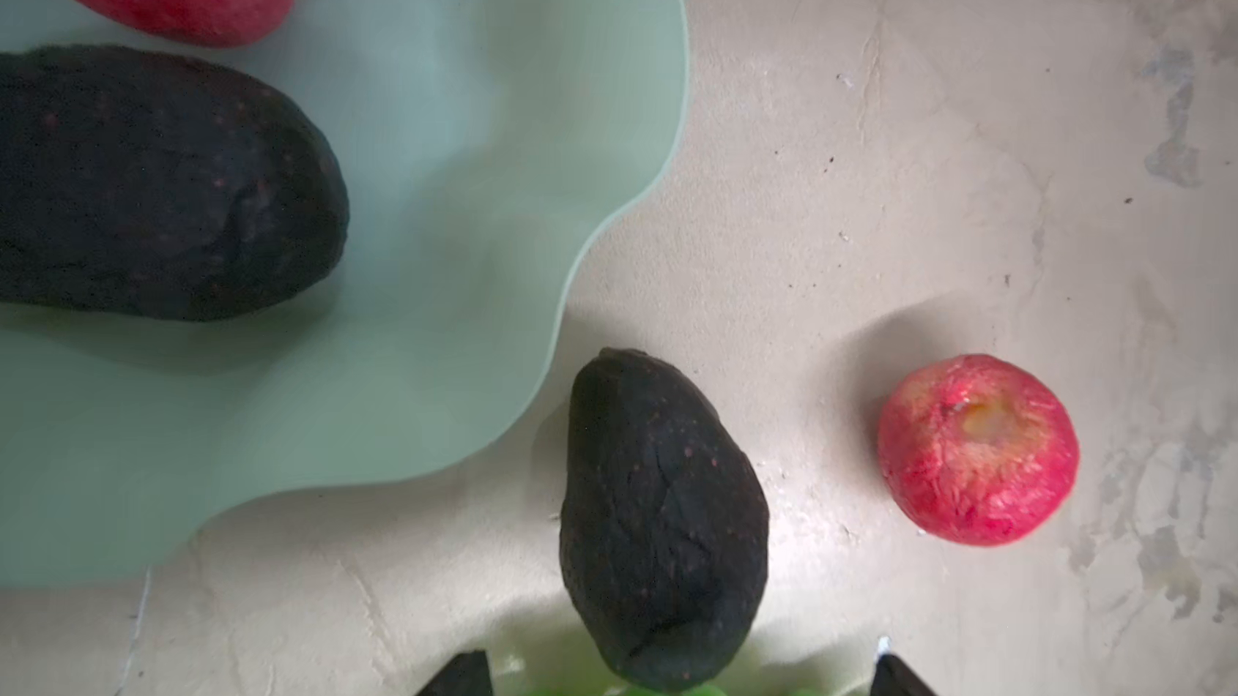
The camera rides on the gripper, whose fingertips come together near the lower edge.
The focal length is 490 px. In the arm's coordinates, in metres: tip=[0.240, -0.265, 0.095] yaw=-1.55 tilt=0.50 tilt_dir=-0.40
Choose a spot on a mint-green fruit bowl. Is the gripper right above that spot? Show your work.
Mint-green fruit bowl: at (491, 96)
Where the gripper would land: (650, 628)
Gap right in the picture ≈ -0.040 m
Gap up in the picture ≈ 0.136 m
Picture right, in the arm's axes = (cos(yaw), sin(yaw)) = (cos(-1.55), sin(-1.55)) = (0.021, -1.000)
Picture up, in the arm's axes = (-sin(yaw), cos(yaw)) = (1.000, 0.021)
Move = gap right * picture right + gap up * picture up = -0.040 * (0.021, -1.000) + 0.136 * (1.000, 0.021) = (0.135, 0.043) m
New position = tip + move = (0.240, -0.265) + (0.135, 0.043) = (0.375, -0.222) m
Length of the move = sqrt(0.135^2 + 0.043^2) = 0.142 m
Lined up (within 0.02 m)? 0.142 >= 0.02, so no
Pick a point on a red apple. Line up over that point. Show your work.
Red apple: at (979, 447)
Where the gripper would land: (650, 628)
Gap right in the picture ≈ 0.099 m
Gap up in the picture ≈ 0.038 m
Picture right, in the arm's axes = (cos(yaw), sin(yaw)) = (cos(-1.55), sin(-1.55)) = (0.021, -1.000)
Picture up, in the arm's axes = (-sin(yaw), cos(yaw)) = (1.000, 0.021)
Move = gap right * picture right + gap up * picture up = 0.099 * (0.021, -1.000) + 0.038 * (1.000, 0.021) = (0.040, -0.098) m
New position = tip + move = (0.240, -0.265) + (0.040, -0.098) = (0.280, -0.363) m
Length of the move = sqrt(0.040^2 + (-0.098)^2) = 0.106 m
Lined up already (within 0.02 m)? 0.106 >= 0.02, so no
